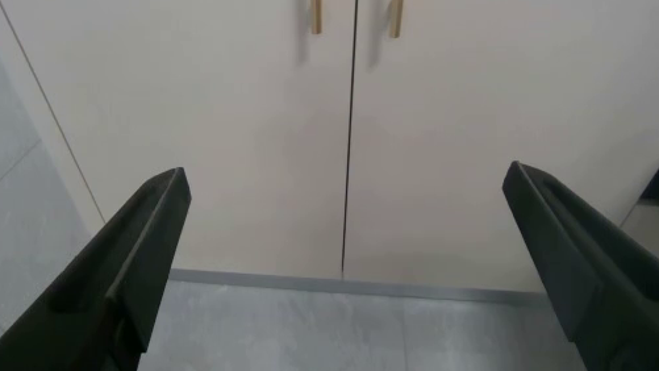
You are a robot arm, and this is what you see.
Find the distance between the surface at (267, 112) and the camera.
21.9 in
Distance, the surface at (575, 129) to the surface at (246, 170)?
17.6 in
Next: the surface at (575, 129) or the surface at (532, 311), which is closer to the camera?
the surface at (575, 129)
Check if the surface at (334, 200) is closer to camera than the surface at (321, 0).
nope
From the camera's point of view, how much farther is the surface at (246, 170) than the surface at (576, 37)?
5.7 in
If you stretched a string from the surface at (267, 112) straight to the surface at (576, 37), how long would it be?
14.5 in
